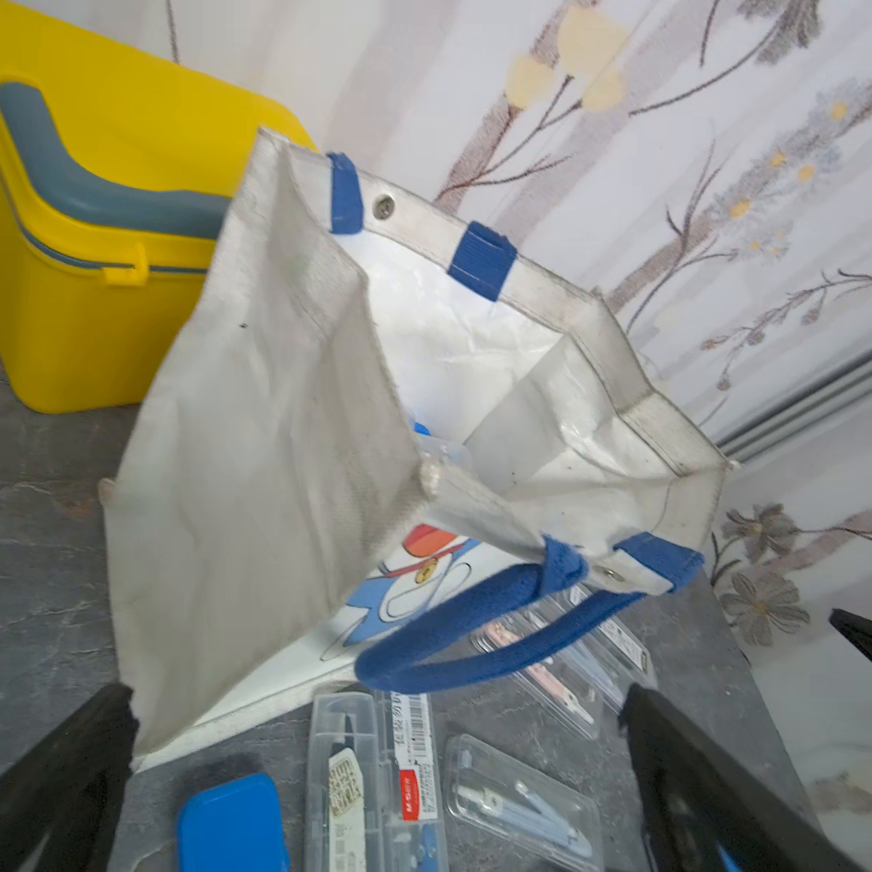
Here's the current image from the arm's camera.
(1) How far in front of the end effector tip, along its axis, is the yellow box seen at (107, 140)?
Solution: Around 203 millimeters.
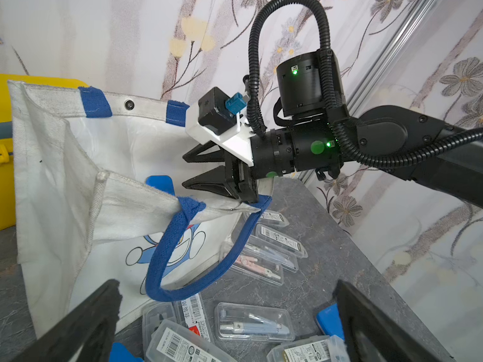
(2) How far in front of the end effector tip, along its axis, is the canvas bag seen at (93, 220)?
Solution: Around 56 millimeters.
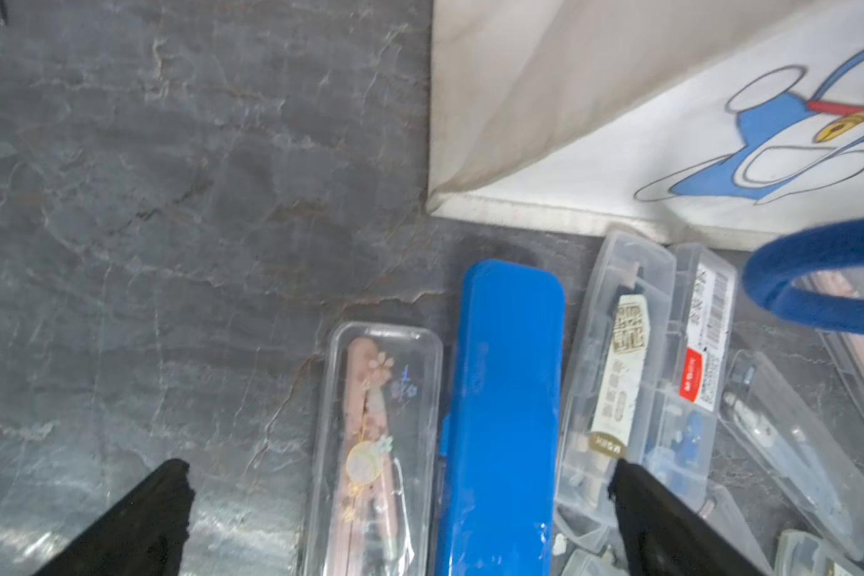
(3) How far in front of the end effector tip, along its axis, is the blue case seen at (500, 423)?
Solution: Around 61 millimeters.
